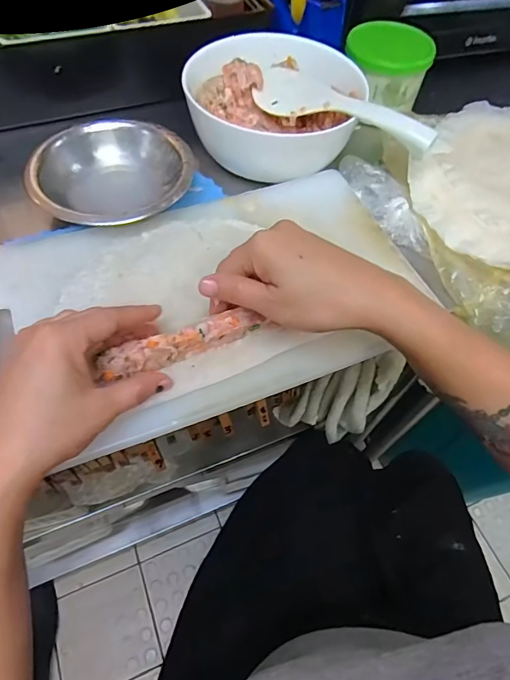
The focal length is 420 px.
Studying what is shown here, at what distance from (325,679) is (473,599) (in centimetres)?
41.2

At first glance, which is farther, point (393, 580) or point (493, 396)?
point (393, 580)

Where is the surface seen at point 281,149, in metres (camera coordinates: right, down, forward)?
(0.026, -0.187, 0.414)

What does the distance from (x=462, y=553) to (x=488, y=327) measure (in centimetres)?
34.6

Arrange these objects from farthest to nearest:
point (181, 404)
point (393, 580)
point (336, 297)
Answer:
point (393, 580)
point (181, 404)
point (336, 297)

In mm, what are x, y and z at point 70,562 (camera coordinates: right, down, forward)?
(-352, 425, 803)

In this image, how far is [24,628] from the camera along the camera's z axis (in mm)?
252

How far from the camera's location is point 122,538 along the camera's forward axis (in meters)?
0.884

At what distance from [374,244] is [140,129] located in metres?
0.259

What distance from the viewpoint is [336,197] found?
424 millimetres

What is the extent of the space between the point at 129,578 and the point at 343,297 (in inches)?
38.29

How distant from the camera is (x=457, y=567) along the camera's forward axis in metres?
0.537

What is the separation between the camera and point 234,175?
45.7 cm

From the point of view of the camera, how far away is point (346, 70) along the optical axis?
440mm

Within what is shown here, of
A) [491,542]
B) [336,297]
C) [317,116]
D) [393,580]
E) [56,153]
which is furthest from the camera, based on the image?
[491,542]

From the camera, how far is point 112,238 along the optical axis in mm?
382

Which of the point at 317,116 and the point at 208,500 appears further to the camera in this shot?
the point at 208,500

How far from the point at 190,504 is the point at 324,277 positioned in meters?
0.823

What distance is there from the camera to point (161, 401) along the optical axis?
29.7cm

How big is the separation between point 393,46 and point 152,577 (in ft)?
3.557

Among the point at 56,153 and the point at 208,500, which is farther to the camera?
the point at 208,500

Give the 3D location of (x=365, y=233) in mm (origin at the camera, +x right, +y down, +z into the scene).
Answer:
(105, -101, 398)

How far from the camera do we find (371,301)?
264 mm
